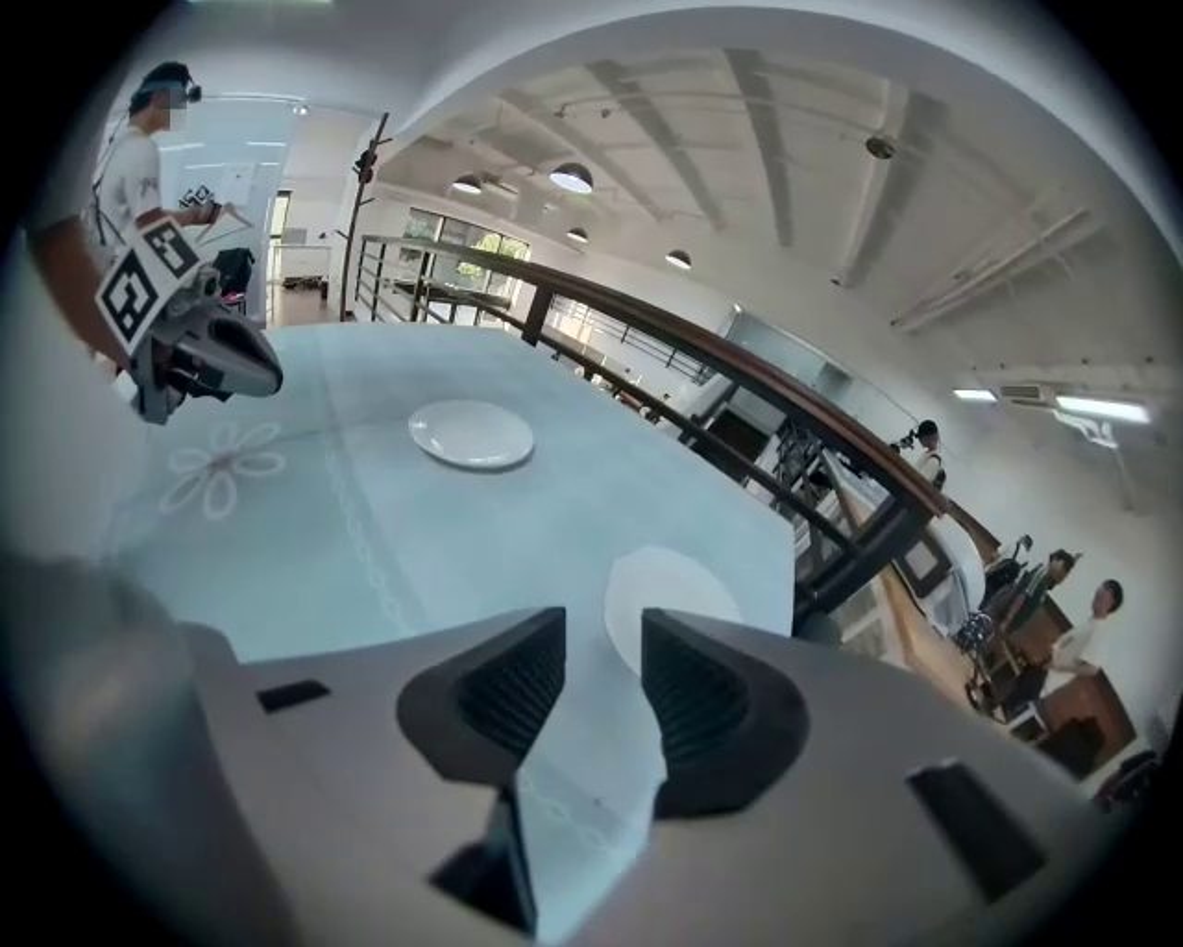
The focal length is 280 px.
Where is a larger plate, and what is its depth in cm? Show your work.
Pixel: (472, 433)
Edges: (411, 435), (533, 435)
Size in the image = 533 - 411 = 122 px
Real size: about 16.0 cm
Depth = focal length * real size / size in the image = 280 * 16.0 / 122 = 36.7 cm
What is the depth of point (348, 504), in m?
0.202
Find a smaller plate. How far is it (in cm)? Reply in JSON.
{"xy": [670, 598], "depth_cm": 26.2}
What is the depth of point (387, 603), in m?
0.161
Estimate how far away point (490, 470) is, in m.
0.314
